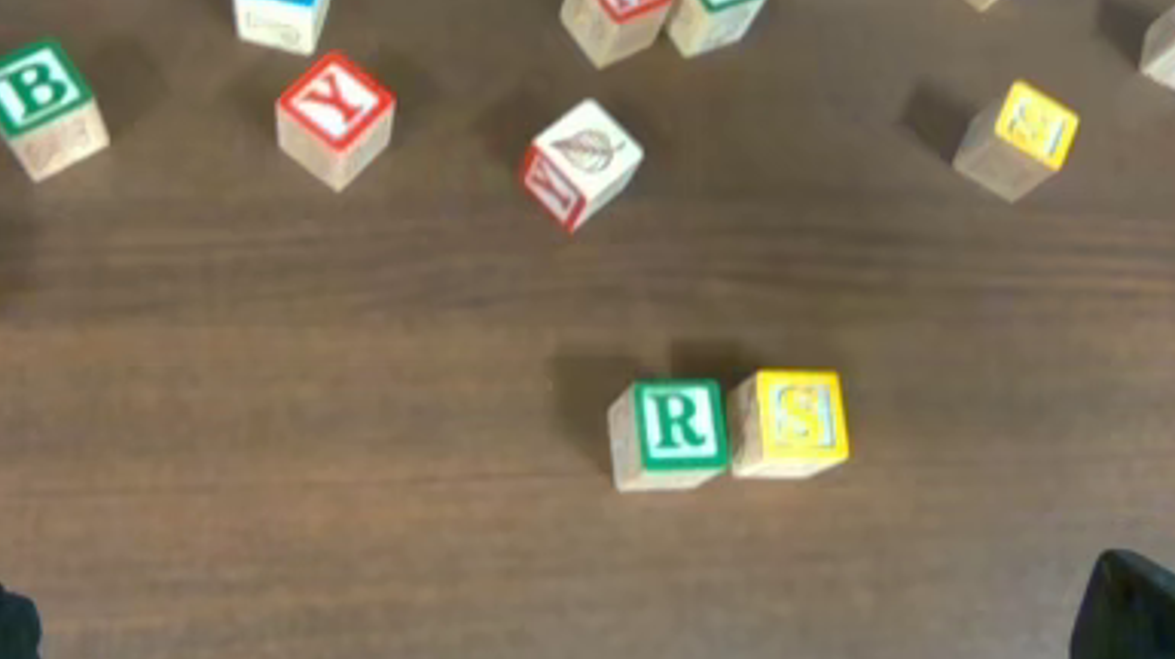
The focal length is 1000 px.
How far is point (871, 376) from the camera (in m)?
0.38
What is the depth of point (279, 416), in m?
0.33
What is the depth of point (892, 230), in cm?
40.4
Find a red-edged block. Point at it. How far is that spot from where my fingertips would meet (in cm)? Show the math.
Where the fingertips would meet: pixel (515, 633), depth ≈ 9.5 cm
Red-edged block: pixel (337, 108), depth ≈ 34.4 cm
Ahead = object depth - fingertip depth = 34.4 - 9.5 = 24.9 cm
Right of the fingertips ≈ -6.4 cm
Down from the fingertips ≈ -9.4 cm
Total distance = √(ahead² + right² + down²) = √(24.9² + (-6.4)² + (-9.4)²) = 27.4 cm
